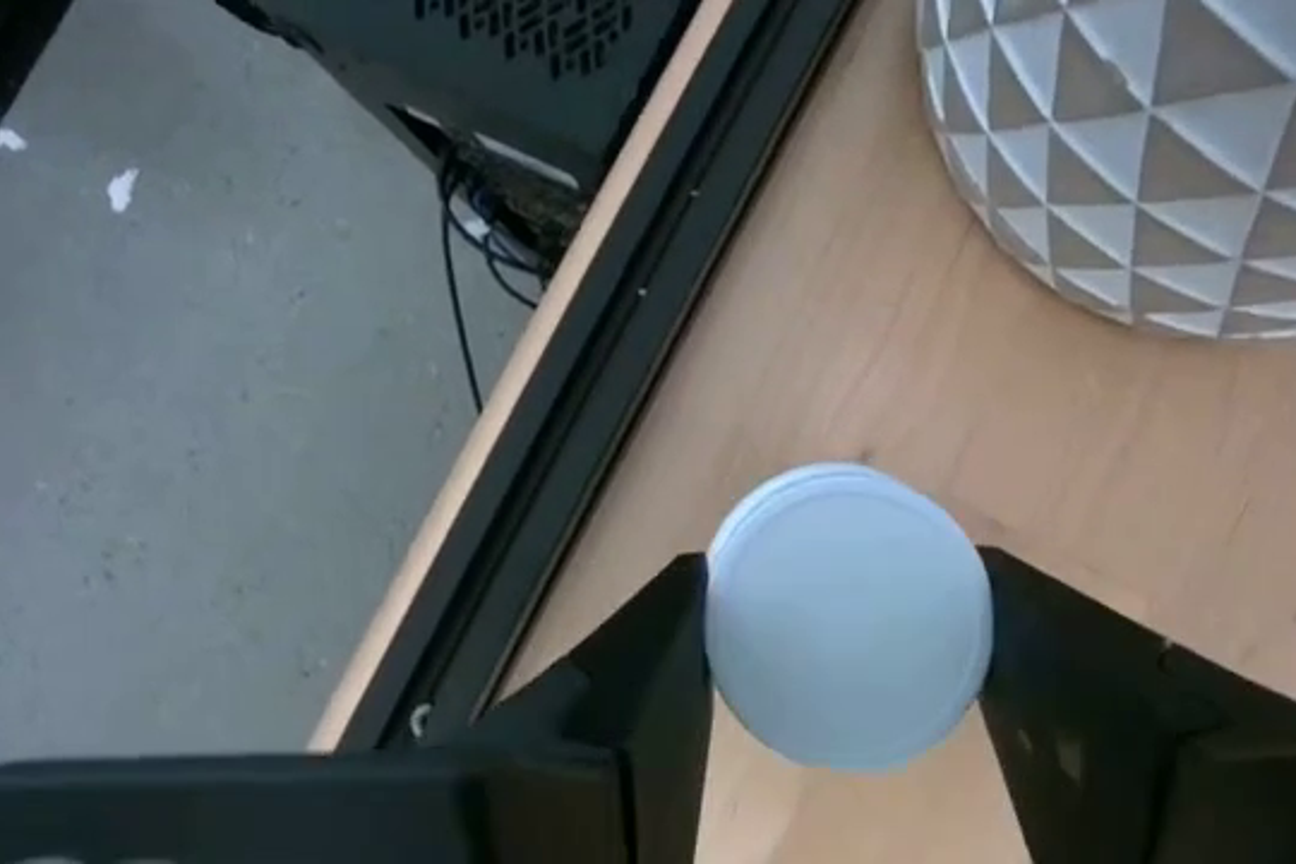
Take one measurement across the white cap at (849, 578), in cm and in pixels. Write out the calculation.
True size ≈ 3.6 cm
Edges: (849, 464), (849, 771)
Size in pixels = 771 − 464 = 307 px
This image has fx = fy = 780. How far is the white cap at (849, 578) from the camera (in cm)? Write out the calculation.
Distance = focal length × true size ÷ size in pixels = 780 × 3.6 ÷ 307 = 9.1 cm
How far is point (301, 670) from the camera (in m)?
0.979
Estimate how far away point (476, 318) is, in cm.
100.1
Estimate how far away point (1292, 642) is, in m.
0.157
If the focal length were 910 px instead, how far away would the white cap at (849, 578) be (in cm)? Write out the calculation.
Distance = focal length × true size ÷ size in pixels = 910 × 3.6 ÷ 307 = 10.7 cm
